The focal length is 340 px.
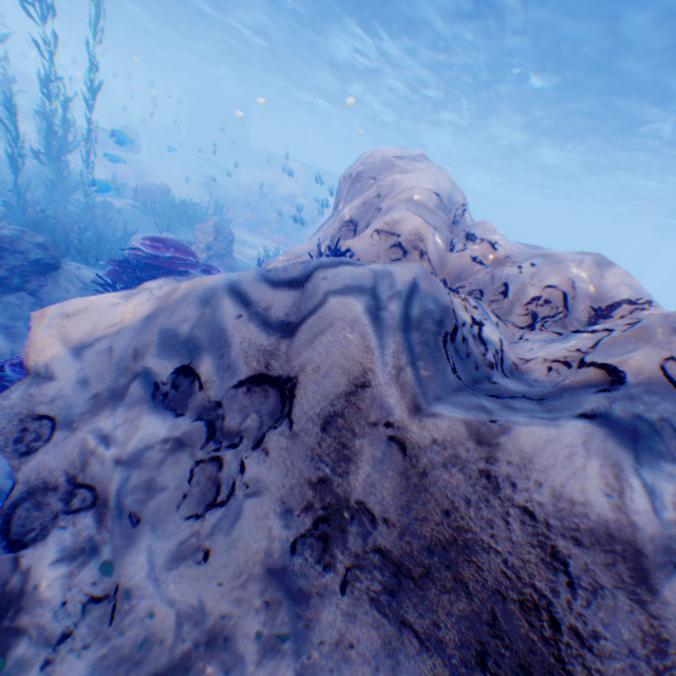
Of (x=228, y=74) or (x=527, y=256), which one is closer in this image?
(x=527, y=256)

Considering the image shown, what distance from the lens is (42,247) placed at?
6.82 meters

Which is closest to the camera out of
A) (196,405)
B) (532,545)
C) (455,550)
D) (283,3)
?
(532,545)

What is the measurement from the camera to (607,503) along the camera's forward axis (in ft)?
5.57

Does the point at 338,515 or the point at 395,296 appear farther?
the point at 395,296

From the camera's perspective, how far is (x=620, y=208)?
38.8m

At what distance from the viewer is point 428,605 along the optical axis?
2145mm

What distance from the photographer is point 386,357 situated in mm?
2283

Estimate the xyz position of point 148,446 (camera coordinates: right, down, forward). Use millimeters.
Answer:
(-1520, 868, 2709)

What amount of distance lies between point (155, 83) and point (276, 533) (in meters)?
80.9

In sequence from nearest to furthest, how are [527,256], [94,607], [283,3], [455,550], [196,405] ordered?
[455,550]
[94,607]
[196,405]
[527,256]
[283,3]

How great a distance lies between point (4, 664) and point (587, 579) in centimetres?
322

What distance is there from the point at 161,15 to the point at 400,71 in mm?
19921

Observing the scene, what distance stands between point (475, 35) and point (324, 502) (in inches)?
839

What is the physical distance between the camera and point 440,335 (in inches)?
99.1

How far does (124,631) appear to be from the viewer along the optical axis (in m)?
2.01

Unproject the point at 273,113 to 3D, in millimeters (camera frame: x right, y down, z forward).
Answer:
(-9856, -34054, 51281)

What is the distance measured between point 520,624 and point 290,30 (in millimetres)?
29082

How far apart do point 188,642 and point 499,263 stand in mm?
4846

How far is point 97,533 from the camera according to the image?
2.36 m

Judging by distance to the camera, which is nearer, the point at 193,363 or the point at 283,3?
the point at 193,363

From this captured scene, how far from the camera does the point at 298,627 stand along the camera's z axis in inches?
81.7

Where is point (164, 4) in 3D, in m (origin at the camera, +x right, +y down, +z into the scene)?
(-12.39, -23.75, 24.09)
